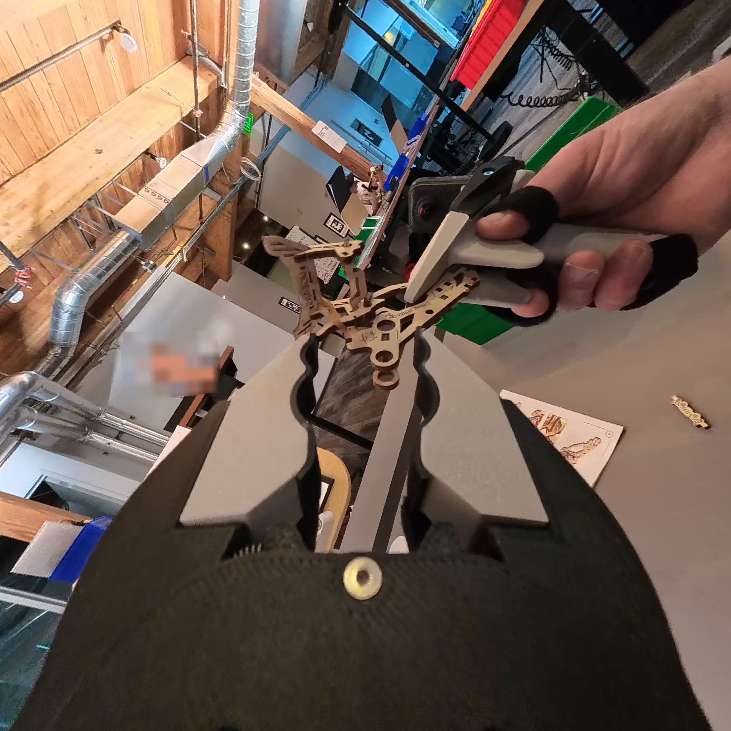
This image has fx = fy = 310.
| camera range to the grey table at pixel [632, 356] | 1.0 feet |
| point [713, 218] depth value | 0.5 feet |
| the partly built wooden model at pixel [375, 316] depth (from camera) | 0.5 feet |
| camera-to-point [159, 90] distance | 10.7 feet |
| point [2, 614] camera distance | 10.0 feet |
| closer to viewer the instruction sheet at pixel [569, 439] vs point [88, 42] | the instruction sheet at pixel [569, 439] |
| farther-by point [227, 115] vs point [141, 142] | 2.2 feet |
